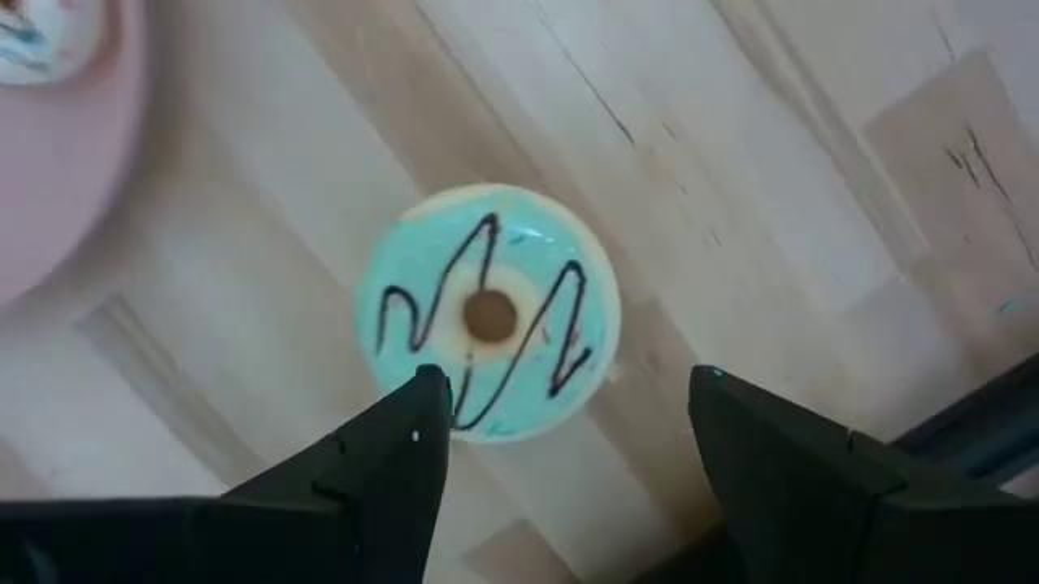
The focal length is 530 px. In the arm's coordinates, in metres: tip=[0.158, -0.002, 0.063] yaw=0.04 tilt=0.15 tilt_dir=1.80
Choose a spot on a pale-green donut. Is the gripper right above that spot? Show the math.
Pale-green donut: at (487, 317)
Going straight down, the gripper lands at: (561, 324)
Offset right in the picture ~ -0.022 m
Offset up in the picture ~ 0.002 m
Picture right, in the arm's axes = (cos(yaw), sin(yaw)) = (cos(0.04), sin(0.04)) = (0.999, 0.040)
Picture up, in the arm's axes = (-sin(yaw), cos(yaw)) = (-0.040, 0.999)
Move = offset right * picture right + offset up * picture up = -0.022 * (0.999, 0.040) + 0.002 * (-0.040, 0.999) = (-0.022, 0.001) m
Target = tip + move = (0.158, -0.002) + (-0.022, 0.001) = (0.136, -0.001) m
Length of the move = sqrt((-0.022)**2 + 0.001**2) = 0.022 m
Lined up (within 0.02 m)? 0.022 >= 0.02, so no
